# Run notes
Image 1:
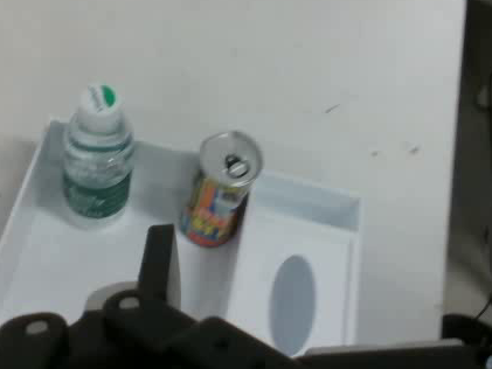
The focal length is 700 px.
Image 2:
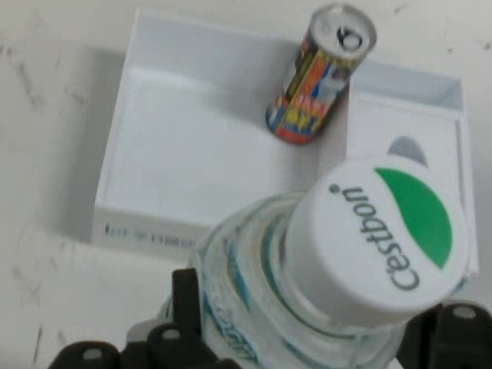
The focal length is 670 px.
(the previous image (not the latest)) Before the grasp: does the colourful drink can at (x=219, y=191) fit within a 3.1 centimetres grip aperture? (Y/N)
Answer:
N
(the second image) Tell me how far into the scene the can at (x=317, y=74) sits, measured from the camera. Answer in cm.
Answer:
Roughly 54.9 centimetres from the viewpoint.
